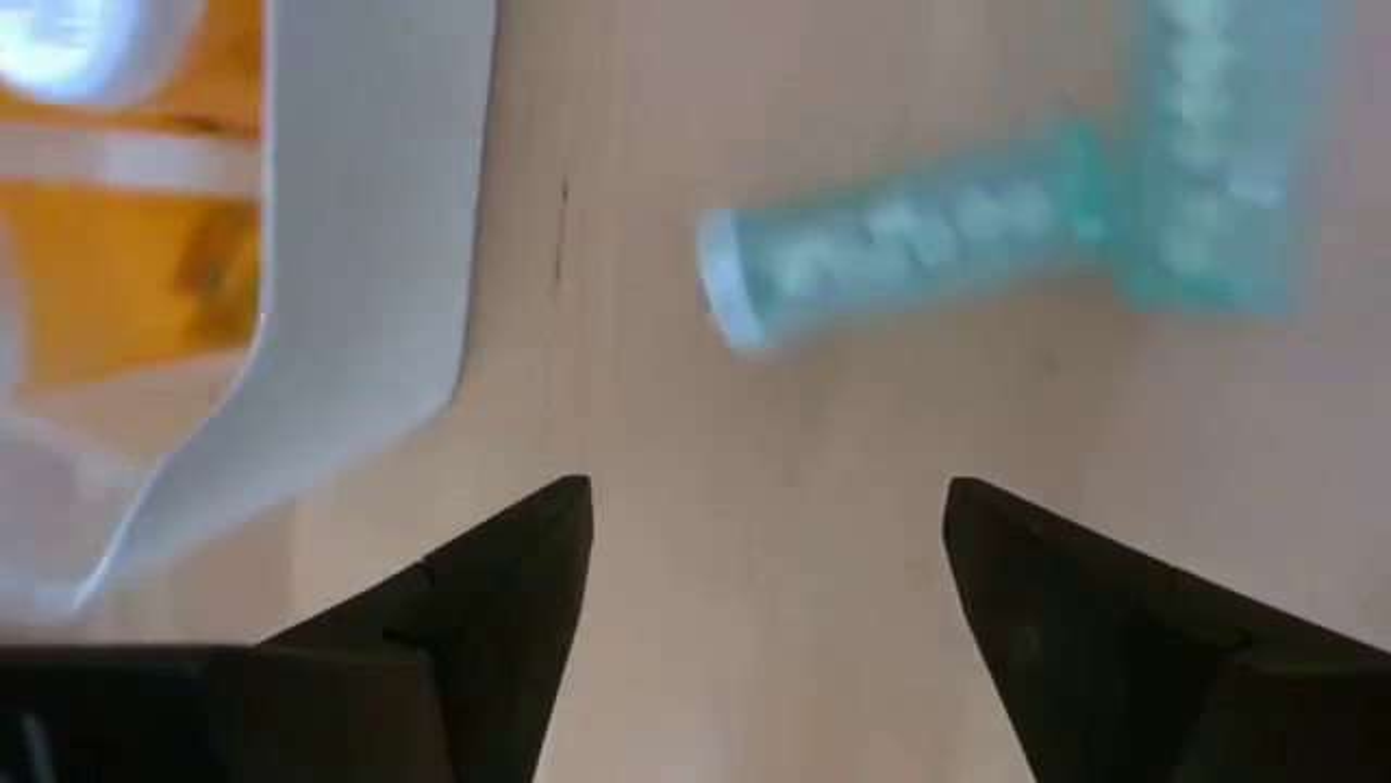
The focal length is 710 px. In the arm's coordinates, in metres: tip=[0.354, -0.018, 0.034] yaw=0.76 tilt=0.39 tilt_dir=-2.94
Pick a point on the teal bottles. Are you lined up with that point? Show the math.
Teal bottles: at (903, 229)
Spot straight below the gripper: (817, 461)
Error right in the image ~ 0.016 m
Error up in the image ~ 0.047 m
Image right, in the arm's axes = (cos(yaw), sin(yaw)) = (cos(0.76), sin(0.76)) = (0.725, 0.689)
Image up, in the arm's axes = (-sin(yaw), cos(yaw)) = (-0.689, 0.725)
Move = error right * image right + error up * image up = 0.016 * (0.725, 0.689) + 0.047 * (-0.689, 0.725) = (-0.021, 0.045) m
Target = tip + move = (0.354, -0.018) + (-0.021, 0.045) = (0.333, 0.027) m
Length of the move = sqrt((-0.021)**2 + 0.045**2) = 0.050 m
Lined up (within 0.02 m)? 0.050 >= 0.02, so no
